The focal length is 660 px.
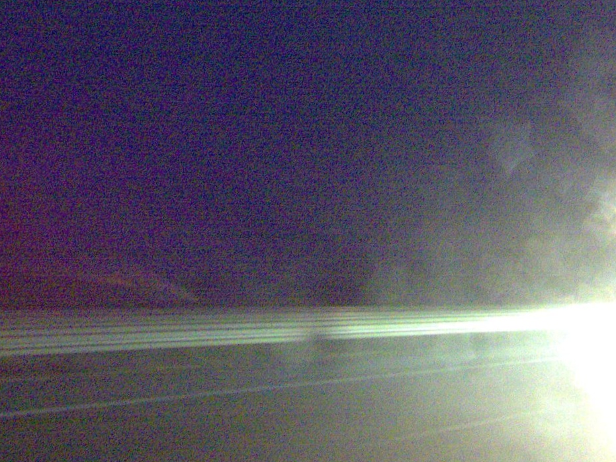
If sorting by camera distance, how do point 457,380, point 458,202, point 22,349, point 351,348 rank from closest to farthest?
1. point 458,202
2. point 457,380
3. point 22,349
4. point 351,348

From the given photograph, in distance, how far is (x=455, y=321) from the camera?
56.7 feet

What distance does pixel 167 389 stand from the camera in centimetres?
967

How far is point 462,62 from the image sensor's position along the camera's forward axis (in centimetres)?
126

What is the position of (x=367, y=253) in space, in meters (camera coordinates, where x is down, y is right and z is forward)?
(0.05, 0.13, 1.41)

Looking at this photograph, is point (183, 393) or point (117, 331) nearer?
point (183, 393)

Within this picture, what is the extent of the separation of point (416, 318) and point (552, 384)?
6.65m

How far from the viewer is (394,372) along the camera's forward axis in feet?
38.0

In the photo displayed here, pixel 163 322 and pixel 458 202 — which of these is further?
pixel 163 322

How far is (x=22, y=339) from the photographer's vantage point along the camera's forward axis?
11372mm

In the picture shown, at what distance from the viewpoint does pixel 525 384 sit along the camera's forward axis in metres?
9.97

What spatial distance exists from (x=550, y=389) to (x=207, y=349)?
8.48 meters

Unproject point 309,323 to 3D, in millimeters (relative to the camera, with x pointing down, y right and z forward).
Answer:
(1978, 65, 14565)

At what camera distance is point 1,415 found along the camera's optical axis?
435 inches

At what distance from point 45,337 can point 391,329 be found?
7.90m

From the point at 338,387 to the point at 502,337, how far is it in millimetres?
9864

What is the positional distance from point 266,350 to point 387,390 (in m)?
6.48

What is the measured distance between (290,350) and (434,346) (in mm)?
3838

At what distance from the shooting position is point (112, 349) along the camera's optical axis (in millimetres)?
12252

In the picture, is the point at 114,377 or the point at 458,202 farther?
the point at 114,377

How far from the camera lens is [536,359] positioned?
13.8 metres

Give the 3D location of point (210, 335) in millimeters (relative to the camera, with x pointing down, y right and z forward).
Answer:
(2009, -1931, 13270)

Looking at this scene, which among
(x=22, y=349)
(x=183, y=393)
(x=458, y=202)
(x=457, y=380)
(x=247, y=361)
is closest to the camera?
(x=458, y=202)
